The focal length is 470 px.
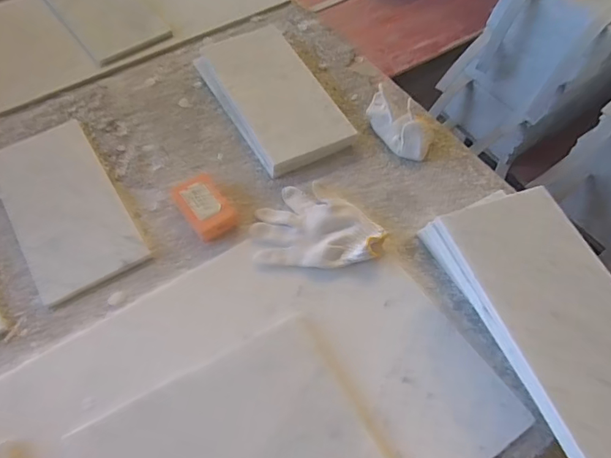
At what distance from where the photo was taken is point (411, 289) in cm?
64.8

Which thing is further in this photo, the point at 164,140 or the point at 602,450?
the point at 164,140

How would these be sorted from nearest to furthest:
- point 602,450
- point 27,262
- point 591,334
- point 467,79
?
1. point 602,450
2. point 591,334
3. point 27,262
4. point 467,79

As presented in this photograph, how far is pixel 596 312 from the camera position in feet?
1.690

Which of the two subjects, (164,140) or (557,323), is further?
(164,140)

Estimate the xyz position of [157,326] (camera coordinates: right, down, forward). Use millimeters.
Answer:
(-192, 126, 594)

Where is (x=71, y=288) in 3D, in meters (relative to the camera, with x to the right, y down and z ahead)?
(-0.318, 0.081, 0.616)

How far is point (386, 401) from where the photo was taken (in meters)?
0.563

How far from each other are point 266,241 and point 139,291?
18.6 centimetres

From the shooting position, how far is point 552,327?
509 millimetres

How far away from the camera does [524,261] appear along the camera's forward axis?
55.3 cm

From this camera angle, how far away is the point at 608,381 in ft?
1.606

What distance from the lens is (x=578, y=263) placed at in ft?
1.793

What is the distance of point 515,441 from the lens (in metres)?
0.558

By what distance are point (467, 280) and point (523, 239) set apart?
0.267ft

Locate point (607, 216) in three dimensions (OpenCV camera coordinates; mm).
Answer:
(878, -34, 1421)

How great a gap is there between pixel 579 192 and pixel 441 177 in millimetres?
882

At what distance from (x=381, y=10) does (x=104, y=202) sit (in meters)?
1.622

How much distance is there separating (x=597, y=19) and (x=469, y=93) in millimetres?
397

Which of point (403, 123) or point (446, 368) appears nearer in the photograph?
point (446, 368)

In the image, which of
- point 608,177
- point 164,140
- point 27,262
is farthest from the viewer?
point 608,177

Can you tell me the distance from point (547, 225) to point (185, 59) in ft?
2.150

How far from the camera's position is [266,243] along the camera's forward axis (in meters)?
0.654
